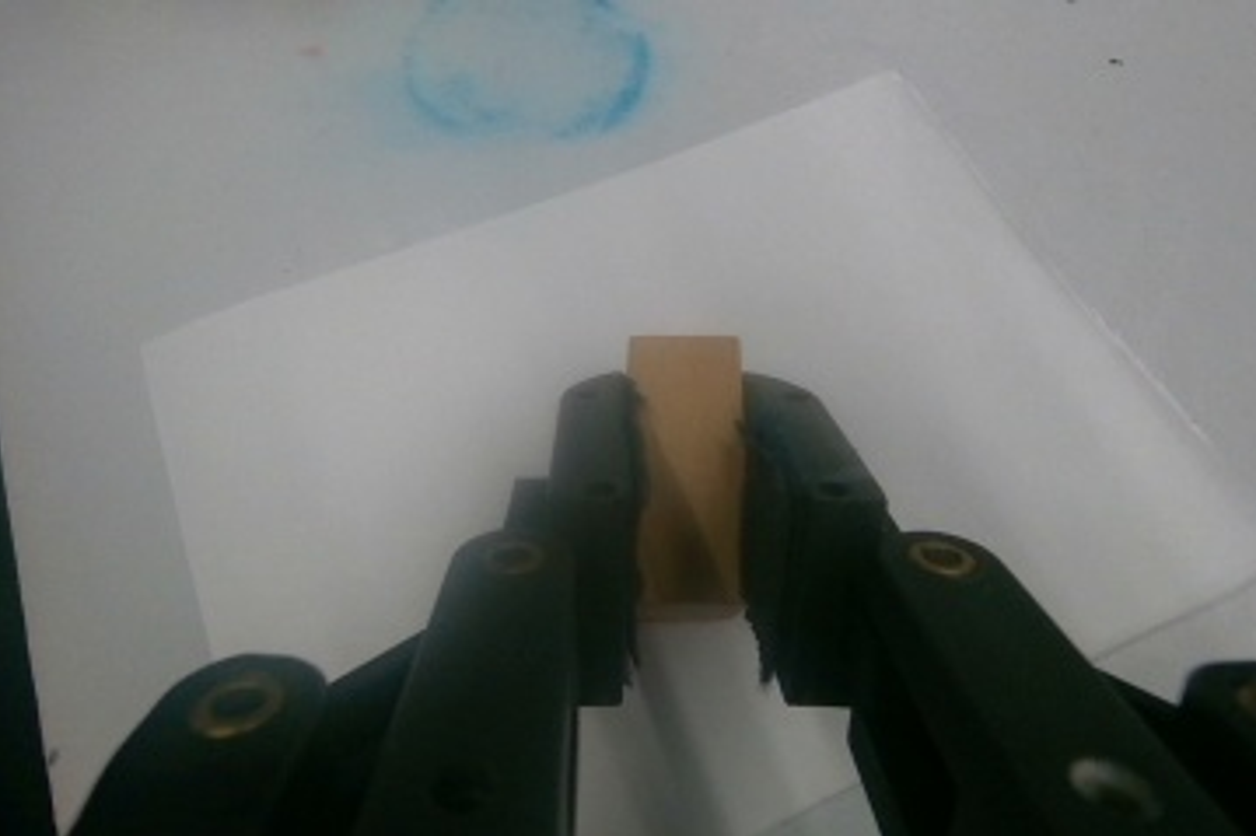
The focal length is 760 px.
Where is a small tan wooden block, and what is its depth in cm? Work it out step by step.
Position in the image: (680, 369)
Edges: (685, 337), (685, 617)
Size in the image = 617 - 337 = 280 px
Actual size ~ 3.6 cm
Depth = focal length * actual size / size in the image = 760 * 3.6 / 280 = 9.8 cm
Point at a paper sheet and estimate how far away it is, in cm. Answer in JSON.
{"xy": [809, 236], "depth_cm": 13.5}
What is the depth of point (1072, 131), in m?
0.144
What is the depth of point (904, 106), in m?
0.146
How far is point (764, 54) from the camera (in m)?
0.150
